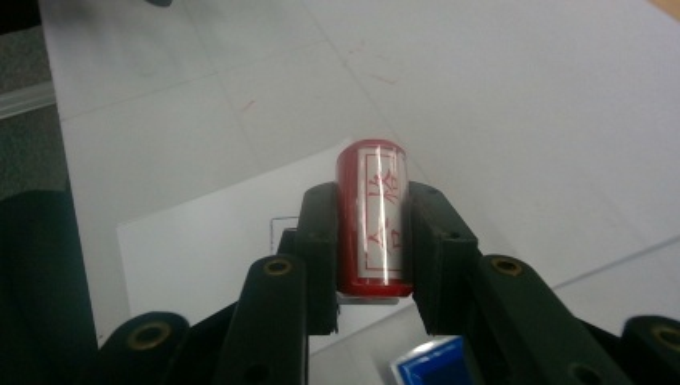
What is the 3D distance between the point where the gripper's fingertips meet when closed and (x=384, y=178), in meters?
0.023

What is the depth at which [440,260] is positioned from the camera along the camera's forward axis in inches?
2.88

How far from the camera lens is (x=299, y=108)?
244 millimetres

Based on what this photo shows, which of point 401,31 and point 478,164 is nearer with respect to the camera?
point 478,164

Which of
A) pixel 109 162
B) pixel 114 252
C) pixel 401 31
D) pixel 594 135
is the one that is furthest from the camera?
pixel 401 31

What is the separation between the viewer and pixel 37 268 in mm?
225

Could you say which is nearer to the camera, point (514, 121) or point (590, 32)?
point (514, 121)

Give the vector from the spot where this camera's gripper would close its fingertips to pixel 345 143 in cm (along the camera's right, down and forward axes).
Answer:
(-0.5, -3.8, 11.8)

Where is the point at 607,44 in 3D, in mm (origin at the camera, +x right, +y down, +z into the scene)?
(227, -126, 294)

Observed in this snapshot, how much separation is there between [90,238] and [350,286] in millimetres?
177

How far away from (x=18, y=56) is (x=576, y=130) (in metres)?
1.416

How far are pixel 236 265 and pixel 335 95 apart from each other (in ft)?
0.449

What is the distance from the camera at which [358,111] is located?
0.245 m

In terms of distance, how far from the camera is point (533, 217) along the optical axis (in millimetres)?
212

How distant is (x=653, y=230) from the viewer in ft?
0.695

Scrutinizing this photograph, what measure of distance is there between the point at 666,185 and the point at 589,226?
7.0 cm

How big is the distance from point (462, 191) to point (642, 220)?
112 mm

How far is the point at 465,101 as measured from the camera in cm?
25.4

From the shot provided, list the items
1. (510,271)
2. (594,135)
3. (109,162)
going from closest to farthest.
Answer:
(510,271), (109,162), (594,135)

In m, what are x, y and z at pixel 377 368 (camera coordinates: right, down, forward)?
(0.019, 0.085, 0.168)

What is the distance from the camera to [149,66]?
0.255m

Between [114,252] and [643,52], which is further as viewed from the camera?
[643,52]

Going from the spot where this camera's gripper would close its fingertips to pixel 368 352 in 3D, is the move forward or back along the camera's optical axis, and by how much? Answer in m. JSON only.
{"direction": "forward", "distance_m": 0.059}

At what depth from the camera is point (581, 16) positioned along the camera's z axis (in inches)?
12.17

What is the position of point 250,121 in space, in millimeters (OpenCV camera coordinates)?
(-60, -48, 236)

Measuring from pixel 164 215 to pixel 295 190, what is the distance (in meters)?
0.077

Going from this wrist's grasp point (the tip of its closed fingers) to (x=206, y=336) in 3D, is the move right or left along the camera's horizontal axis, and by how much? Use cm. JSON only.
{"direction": "left", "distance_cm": 3.4}
